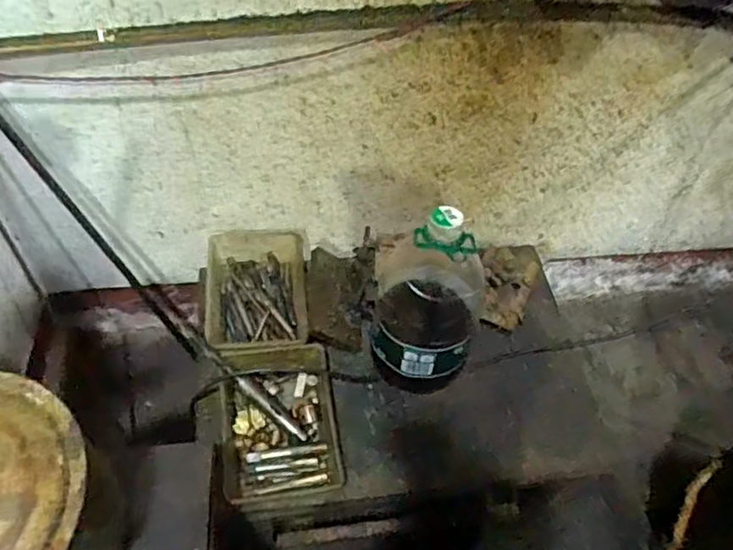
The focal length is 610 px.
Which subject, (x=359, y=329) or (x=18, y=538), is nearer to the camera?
(x=18, y=538)

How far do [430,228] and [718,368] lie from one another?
1.387 m

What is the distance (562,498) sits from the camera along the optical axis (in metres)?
1.392

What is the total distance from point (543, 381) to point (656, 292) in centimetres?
83.7

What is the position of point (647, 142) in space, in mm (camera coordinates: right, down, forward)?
(592, -280, 1292)

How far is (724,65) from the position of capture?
1.118 meters

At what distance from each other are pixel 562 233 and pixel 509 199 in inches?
8.65

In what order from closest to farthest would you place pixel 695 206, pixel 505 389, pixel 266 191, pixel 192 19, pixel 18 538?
pixel 18 538
pixel 192 19
pixel 505 389
pixel 266 191
pixel 695 206

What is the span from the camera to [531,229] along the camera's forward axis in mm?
1501

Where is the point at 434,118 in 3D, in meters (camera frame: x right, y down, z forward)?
(0.128, -0.293, 1.150)

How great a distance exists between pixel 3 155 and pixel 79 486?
30.50 inches

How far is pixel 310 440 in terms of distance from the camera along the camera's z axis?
3.233 feet

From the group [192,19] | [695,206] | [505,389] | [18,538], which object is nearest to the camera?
[18,538]

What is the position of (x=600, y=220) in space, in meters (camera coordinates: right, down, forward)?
(0.578, -0.135, 1.511)

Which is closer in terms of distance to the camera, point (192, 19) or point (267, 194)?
point (192, 19)

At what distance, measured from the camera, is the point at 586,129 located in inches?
48.84

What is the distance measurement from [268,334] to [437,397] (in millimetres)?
325

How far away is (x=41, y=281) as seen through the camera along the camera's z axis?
4.312ft

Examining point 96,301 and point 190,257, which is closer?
point 190,257

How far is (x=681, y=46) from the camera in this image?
3.558 ft

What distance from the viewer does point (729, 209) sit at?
1.502m

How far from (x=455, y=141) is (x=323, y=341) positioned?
469 mm

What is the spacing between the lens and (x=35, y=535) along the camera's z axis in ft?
1.744
